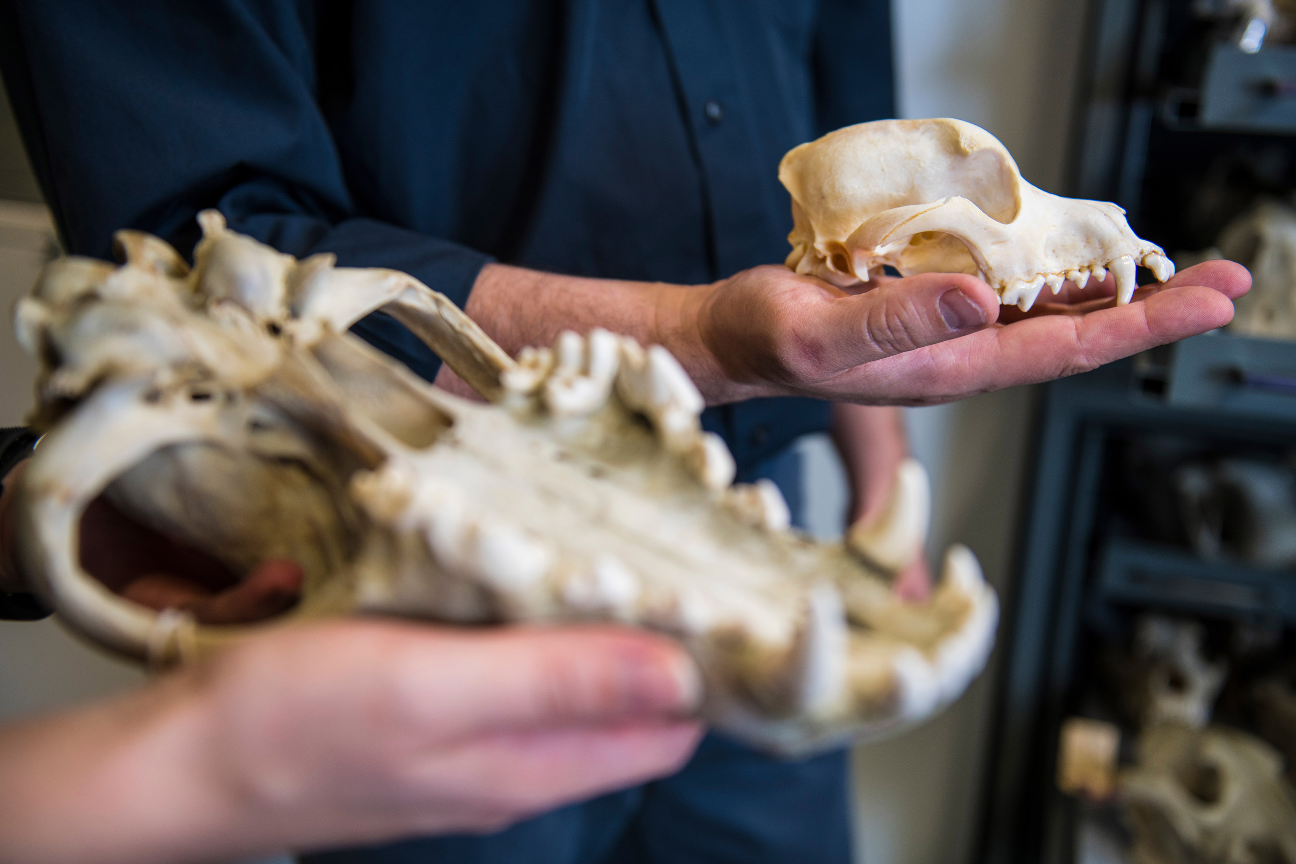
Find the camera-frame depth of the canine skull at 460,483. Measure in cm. Close to 22.5 centimetres.
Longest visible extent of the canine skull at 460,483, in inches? Approximately 9.4 inches.
